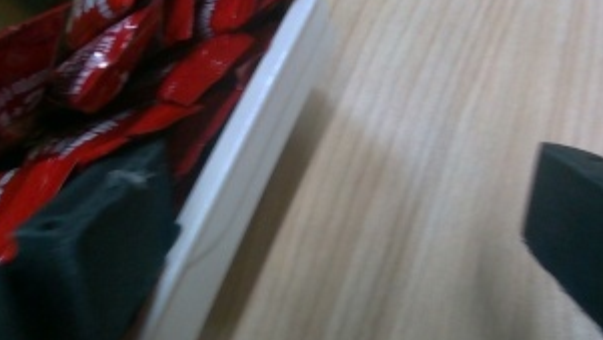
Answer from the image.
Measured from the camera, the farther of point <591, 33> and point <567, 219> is point <591, 33>.
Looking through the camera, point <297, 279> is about 15.0 cm away.
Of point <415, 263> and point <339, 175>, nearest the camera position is point <415, 263>.
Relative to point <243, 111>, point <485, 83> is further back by 4.6 cm.
